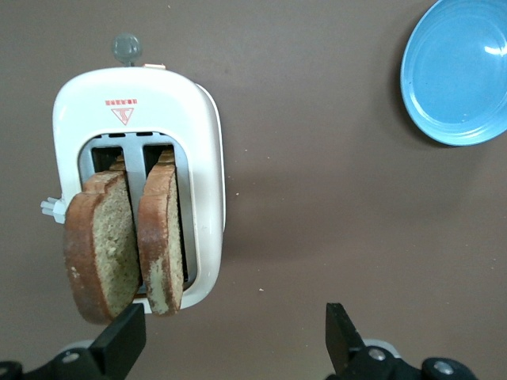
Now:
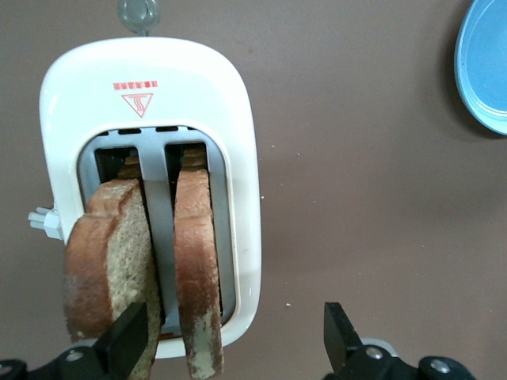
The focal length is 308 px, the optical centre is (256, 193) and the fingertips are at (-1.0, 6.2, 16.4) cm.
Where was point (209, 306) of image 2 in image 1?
[160, 254]
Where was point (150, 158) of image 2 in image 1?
[132, 155]
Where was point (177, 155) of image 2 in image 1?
[157, 155]
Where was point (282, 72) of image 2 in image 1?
[253, 88]
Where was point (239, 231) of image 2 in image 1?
[199, 212]
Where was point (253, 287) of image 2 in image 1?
[211, 259]
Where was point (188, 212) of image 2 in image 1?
[152, 192]
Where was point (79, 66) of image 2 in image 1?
[81, 89]
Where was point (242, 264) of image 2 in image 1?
[201, 239]
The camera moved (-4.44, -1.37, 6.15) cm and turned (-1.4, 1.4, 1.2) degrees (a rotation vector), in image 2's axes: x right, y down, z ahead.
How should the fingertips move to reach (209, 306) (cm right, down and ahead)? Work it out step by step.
In image 1: (160, 254)
Lens distortion: small
With the camera's turn undone = (160, 254) rotated by (1.4, -1.4, -1.2) degrees = (153, 249)
Shift in y = 249 - 306 = -57 px
Pixels from centre = 249 - 193 = 56 px
Depth = (focal length * move down - pixels from centre * move ahead) / shift = (308 * (-1.37) - 56 * 6.15) / (-57) = (-421.96 - 344.4) / (-57) = -766.36 / (-57) = 13.4 cm
Right of the camera = (x - centre x) * depth / focal length = (209 - 256) * 13.4 / 308 = -2.0 cm
Down from the camera = (y - centre y) * depth / focal length = (306 - 193) * 13.4 / 308 = 4.9 cm
From the fingertips = (right, down, depth) - fingertips = (-2.0, 4.9, 13.4) - (-1.0, 6.2, 16.4) = (-1.0, -1.3, -3.0) cm
Between the fingers? maybe
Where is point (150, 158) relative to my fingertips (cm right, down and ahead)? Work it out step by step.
In image 1: (132, 155)
Lens distortion: small
With the camera's turn undone = (132, 155) rotated by (1.4, -1.4, -1.2) degrees = (122, 150)
Shift in x = 122 - 150 = -28 px
Pixels from centre = 122 - 256 = -134 px
Depth = (focal length * move right - pixels from centre * move ahead) / shift = (308 * (-4.44) - (-134) * 6.15) / (-28) = (-1367.52 - (-824.1)) / (-28) = -543.42 / (-28) = 19.4 cm
Right of the camera = (x - centre x) * depth / focal length = (150 - 256) * 19.4 / 308 = -6.7 cm
Down from the camera = (y - centre y) * depth / focal length = (158 - 193) * 19.4 / 308 = -2.2 cm
From the fingertips = (right, down, depth) - fingertips = (-6.7, -2.2, 19.4) - (-1.0, 6.2, 16.4) = (-5.7, -8.4, 3.0) cm
Between the fingers? no
